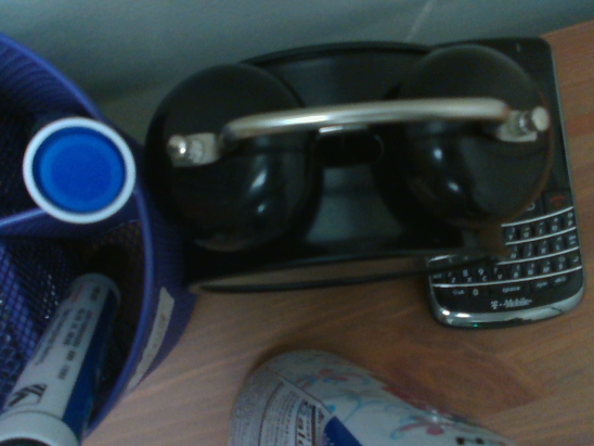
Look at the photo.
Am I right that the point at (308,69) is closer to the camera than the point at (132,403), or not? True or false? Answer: True
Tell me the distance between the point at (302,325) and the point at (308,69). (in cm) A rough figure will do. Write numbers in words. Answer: Thirteen centimetres
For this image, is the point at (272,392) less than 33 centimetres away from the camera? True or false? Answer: True
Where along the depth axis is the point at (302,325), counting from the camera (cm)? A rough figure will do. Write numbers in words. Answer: Twenty-seven centimetres
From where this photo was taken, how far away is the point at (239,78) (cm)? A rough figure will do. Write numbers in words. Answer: Fourteen centimetres
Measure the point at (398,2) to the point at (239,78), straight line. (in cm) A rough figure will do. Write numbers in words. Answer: Eighteen centimetres
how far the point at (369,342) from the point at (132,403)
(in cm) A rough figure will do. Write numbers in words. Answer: Ten centimetres
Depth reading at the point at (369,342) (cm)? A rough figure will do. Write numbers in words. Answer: Twenty-seven centimetres
